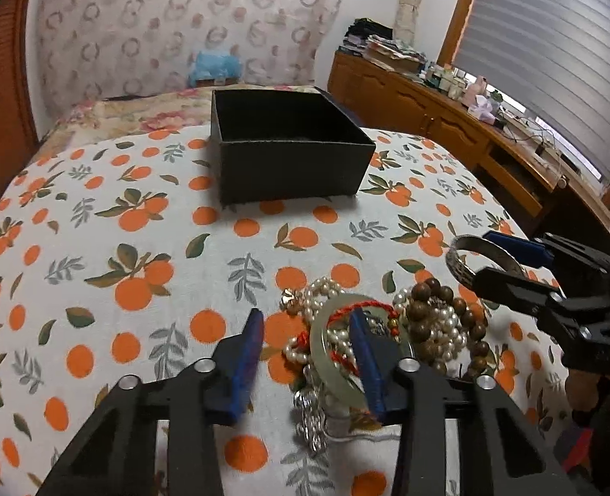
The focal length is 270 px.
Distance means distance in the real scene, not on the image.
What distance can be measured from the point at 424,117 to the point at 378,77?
51.2 centimetres

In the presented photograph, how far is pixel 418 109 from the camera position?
1307 millimetres

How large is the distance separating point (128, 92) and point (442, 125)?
2097mm

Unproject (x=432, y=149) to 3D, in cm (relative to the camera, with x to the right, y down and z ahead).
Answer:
(21.8, -16.9, 39.3)

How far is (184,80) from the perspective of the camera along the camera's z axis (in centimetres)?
152.4

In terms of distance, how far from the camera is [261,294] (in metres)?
0.161

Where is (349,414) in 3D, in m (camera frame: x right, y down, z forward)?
(0.024, 0.090, 0.122)

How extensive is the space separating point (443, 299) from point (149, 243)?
211 mm

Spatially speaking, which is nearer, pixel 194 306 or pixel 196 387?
pixel 196 387

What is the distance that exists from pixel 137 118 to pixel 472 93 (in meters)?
1.760

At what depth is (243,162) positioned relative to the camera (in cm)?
17.7

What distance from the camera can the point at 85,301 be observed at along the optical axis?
125 millimetres

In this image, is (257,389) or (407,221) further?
(407,221)

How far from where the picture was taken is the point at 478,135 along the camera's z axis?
102.2 cm

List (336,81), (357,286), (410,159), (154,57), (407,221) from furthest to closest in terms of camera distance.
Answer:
(336,81) > (154,57) > (410,159) > (407,221) > (357,286)

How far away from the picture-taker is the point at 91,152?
0.710 ft

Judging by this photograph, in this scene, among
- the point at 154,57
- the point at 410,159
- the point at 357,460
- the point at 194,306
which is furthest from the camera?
the point at 154,57

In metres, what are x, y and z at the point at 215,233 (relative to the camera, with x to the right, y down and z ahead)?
(-0.064, -0.010, 0.184)

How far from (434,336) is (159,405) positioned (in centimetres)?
15.3

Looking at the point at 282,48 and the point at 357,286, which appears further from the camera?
the point at 282,48

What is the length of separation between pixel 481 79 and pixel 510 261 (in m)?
1.629

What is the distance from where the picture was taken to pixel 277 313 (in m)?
0.155

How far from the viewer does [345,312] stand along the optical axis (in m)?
0.148
